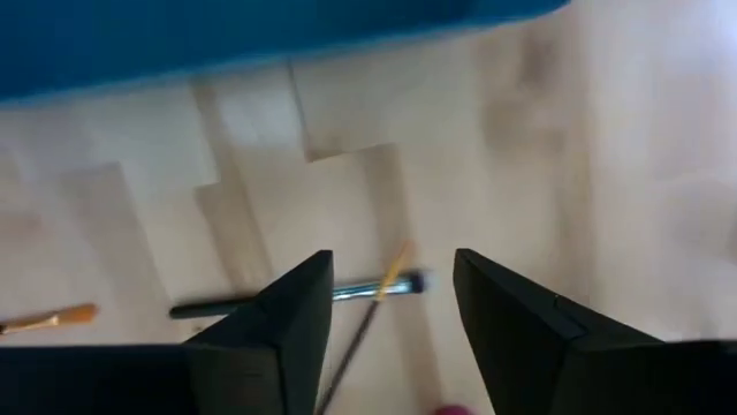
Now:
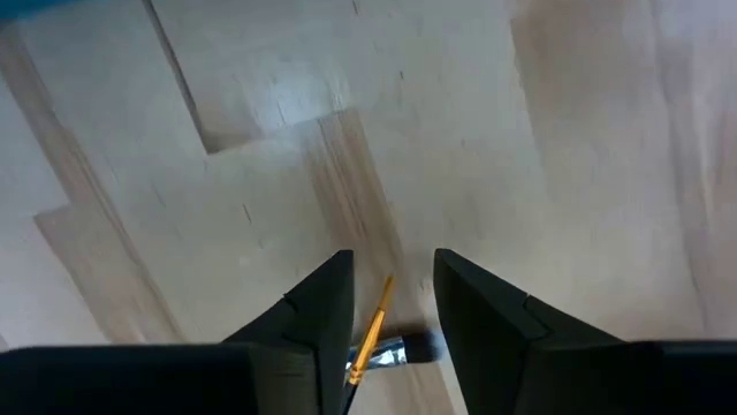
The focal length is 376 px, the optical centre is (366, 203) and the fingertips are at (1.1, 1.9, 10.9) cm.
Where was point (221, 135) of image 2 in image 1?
[317, 151]
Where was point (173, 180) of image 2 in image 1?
[283, 174]
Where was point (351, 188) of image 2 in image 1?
[387, 189]
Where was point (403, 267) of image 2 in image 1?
[412, 237]
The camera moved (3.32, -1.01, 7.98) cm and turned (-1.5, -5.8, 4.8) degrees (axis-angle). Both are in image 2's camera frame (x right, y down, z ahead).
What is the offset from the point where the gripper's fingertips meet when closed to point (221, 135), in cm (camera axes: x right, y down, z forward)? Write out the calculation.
Same point in image 1: (317, 151)
Lens distortion: small
Without the rotation = (317, 151) rotated by (1.5, 5.8, -4.8) degrees = (351, 144)
Shift in x = 351 - 221 = 130 px
Pixels from centre = 351 - 366 = -15 px
Depth = (focal length × move right - pixels from centre × move ahead) / shift = (376 × 3.32 - (-15) × 7.98) / 130 = (1248.32 - (-119.7)) / 130 = 1368.02 / 130 = 10.5 cm
Right of the camera = (x - centre x) × depth / focal length = (221 - 366) × 10.5 / 376 = -4.0 cm
Down from the camera = (y - centre y) × depth / focal length = (135 - 203) × 10.5 / 376 = -1.9 cm
Offset = (right, down, depth) - fingertips = (-4.0, -1.9, 10.5) - (1.1, 1.9, 10.9) = (-5.1, -3.8, -0.4) cm
Between the fingers? no
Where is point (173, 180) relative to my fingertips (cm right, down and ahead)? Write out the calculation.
Same point in image 1: (283, 174)
Lens distortion: small
Without the rotation = (283, 174) rotated by (1.5, 5.8, -4.8) degrees = (320, 170)
Shift in x = 320 - 173 = 147 px
Pixels from centre = 320 - 366 = -46 px
Depth = (focal length × move right - pixels from centre × move ahead) / shift = (376 × 3.32 - (-46) × 7.98) / 147 = (1248.32 - (-367.08)) / 147 = 1615.4 / 147 = 11.0 cm
Right of the camera = (x - centre x) × depth / focal length = (173 - 366) × 11.0 / 376 = -5.6 cm
Down from the camera = (y - centre y) × depth / focal length = (180 - 203) × 11.0 / 376 = -0.7 cm
Offset = (right, down, depth) - fingertips = (-5.6, -0.7, 11.0) - (1.1, 1.9, 10.9) = (-6.7, -2.6, 0.1) cm
Between the fingers? no
